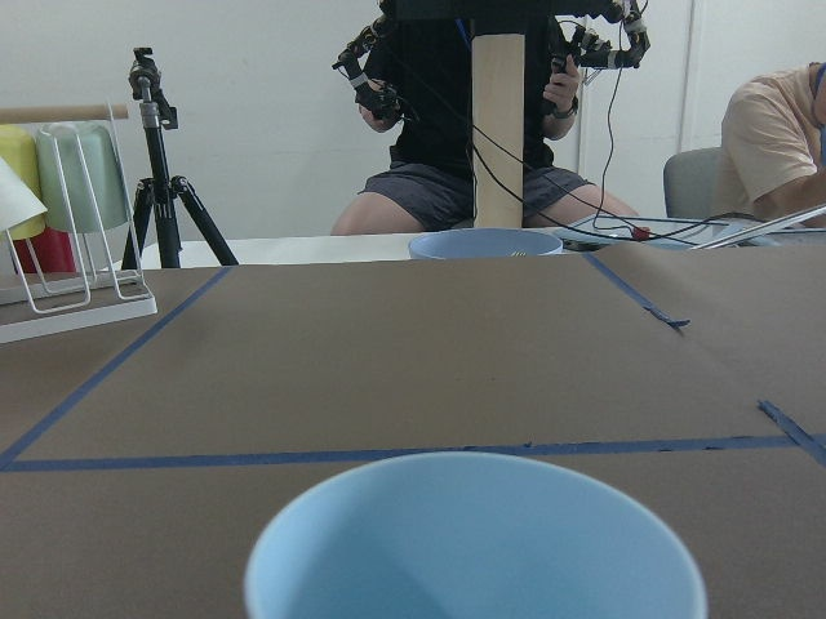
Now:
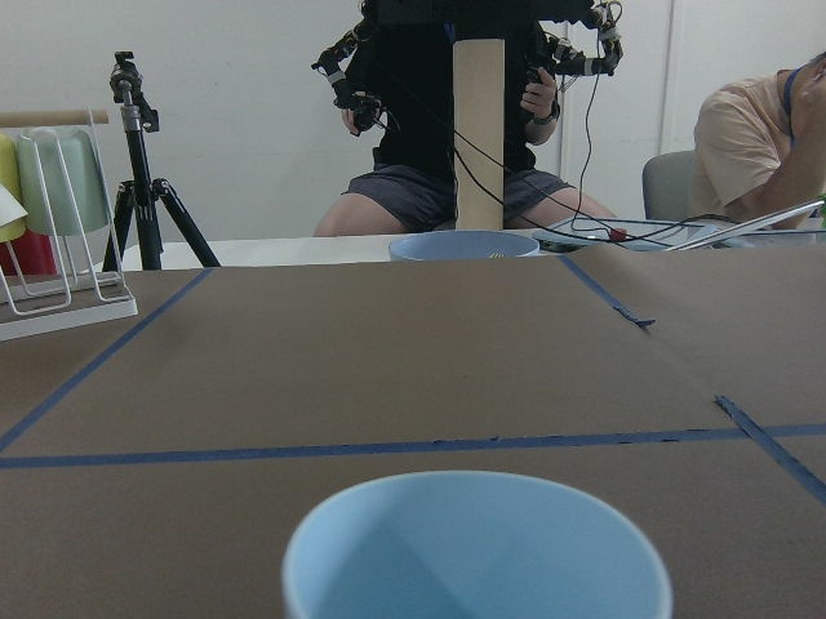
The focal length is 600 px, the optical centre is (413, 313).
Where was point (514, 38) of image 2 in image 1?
[531, 34]
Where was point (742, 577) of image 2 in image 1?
[802, 598]
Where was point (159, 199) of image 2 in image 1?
[177, 196]
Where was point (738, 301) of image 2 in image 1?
[775, 301]
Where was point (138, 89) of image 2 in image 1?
[157, 86]
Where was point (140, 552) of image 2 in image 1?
[161, 562]
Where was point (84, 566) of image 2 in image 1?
[104, 577]
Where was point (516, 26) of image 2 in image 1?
[535, 21]
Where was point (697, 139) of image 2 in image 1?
[725, 133]
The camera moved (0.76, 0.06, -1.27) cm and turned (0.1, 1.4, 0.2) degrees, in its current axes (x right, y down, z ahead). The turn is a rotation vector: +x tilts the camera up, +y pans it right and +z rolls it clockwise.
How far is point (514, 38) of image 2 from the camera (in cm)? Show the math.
Match in image 1: (531, 34)
Lens distortion: small
With the camera's turn undone = (531, 34) rotated by (-0.1, -1.4, -0.2) degrees = (515, 36)
Parallax in y = 36 - 38 = -2 px, too small to triangulate
Depth ≈ 131.5 cm
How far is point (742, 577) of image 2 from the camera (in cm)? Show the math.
Match in image 1: (802, 598)
Lens distortion: small
With the camera's turn undone = (802, 598) rotated by (-0.1, -1.4, -0.2) degrees = (783, 594)
Parallax in x = 783 - 742 = 41 px
Pixels from centre = 783 - 413 = 370 px
Depth = (focal length × move right - pixels from centre × move ahead) / parallax = (600 × 0.76 - 370 × (-1.27)) / 41 = (456 - (-469.9)) / 41 = 925.9 / 41 = 22.6 cm
